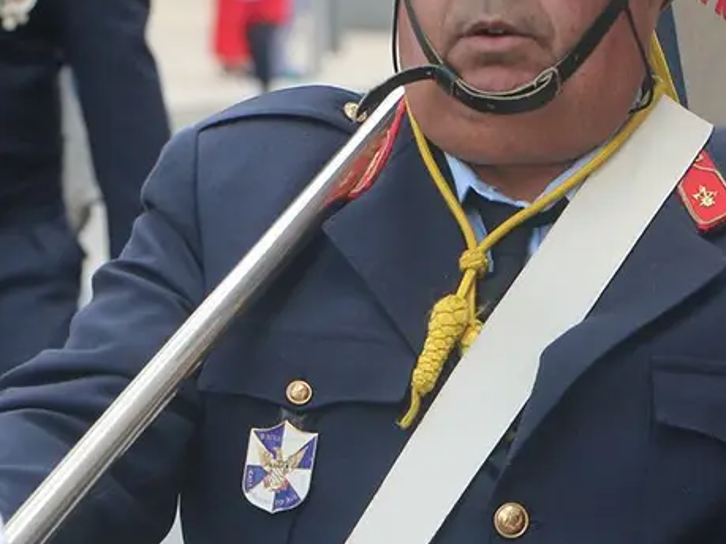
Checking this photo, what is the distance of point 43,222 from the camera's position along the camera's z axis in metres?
10.8

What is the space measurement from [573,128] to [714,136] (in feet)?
0.76

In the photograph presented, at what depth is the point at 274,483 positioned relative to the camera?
602 cm

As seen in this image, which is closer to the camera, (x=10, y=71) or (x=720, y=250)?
(x=720, y=250)

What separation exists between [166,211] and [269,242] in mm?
327

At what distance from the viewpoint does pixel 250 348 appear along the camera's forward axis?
615 cm

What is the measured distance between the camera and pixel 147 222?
21.2 ft

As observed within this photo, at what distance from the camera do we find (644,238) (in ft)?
19.8

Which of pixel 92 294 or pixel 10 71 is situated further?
pixel 10 71

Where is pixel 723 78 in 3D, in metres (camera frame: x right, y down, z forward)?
(0.44, -0.24, 8.02)

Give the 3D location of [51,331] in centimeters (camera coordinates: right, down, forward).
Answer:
(-50, 9, 1052)

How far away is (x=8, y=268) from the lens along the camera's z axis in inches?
416

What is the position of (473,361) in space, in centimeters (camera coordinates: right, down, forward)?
(10, 8, 598)

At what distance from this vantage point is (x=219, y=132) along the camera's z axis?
21.3ft

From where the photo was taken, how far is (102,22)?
1062cm

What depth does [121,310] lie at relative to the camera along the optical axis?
20.5 ft

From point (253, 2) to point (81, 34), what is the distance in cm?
2502

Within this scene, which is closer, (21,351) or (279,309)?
(279,309)

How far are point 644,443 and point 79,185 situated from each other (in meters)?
5.70

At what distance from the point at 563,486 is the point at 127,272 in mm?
651

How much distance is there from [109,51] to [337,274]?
4.40 meters
